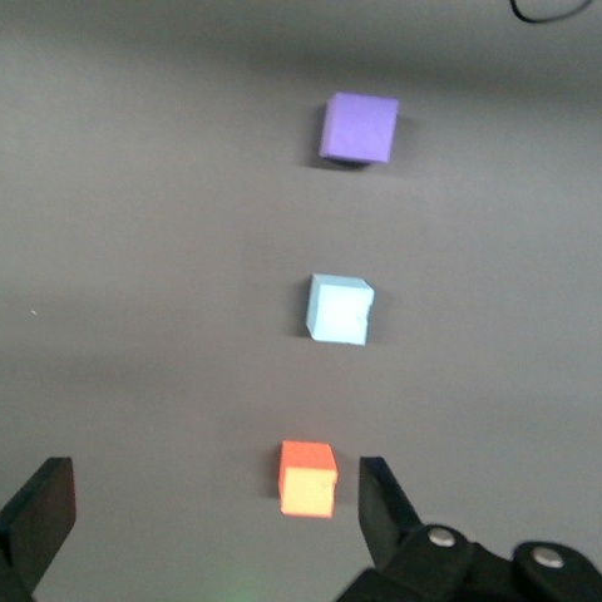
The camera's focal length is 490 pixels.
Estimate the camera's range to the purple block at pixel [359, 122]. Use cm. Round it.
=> Looks like 48 centimeters.
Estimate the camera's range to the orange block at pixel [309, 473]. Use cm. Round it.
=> Looks like 57 centimeters.
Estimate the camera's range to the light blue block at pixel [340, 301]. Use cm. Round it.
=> Looks like 52 centimeters.
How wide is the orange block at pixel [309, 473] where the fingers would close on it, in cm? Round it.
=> I'd say 7 centimeters.
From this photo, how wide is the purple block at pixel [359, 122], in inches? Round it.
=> Approximately 3 inches.
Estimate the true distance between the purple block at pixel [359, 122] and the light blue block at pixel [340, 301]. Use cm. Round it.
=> It comes to 18 centimeters.
